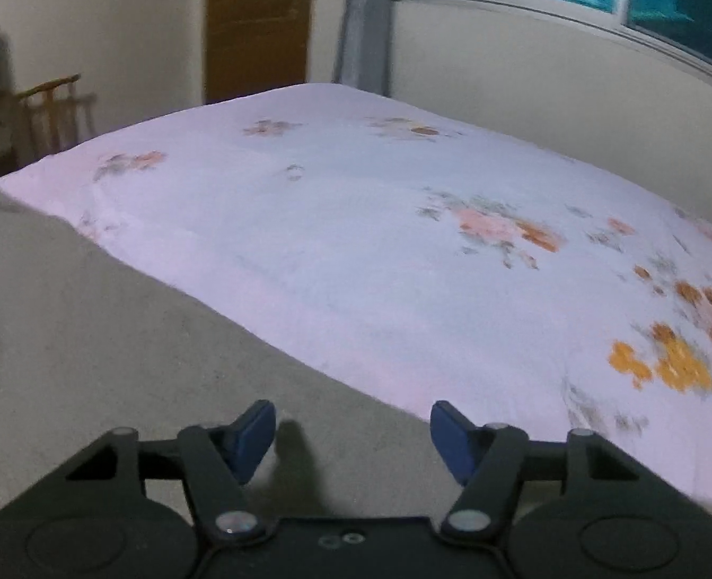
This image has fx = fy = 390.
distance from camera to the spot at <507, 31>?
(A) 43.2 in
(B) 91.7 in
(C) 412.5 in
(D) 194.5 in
(A) 43.2 in
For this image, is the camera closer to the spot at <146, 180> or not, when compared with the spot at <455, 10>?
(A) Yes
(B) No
(A) Yes
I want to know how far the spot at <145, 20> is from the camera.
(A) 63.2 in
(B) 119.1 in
(A) 63.2 in
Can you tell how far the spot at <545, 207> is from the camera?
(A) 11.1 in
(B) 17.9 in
(B) 17.9 in
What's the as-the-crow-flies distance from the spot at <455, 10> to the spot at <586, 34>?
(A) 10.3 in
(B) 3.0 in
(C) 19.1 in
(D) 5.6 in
(C) 19.1 in
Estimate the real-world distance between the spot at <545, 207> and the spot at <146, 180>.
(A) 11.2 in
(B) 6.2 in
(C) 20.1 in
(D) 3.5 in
(C) 20.1 in
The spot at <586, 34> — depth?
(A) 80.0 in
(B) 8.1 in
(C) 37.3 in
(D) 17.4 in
(C) 37.3 in
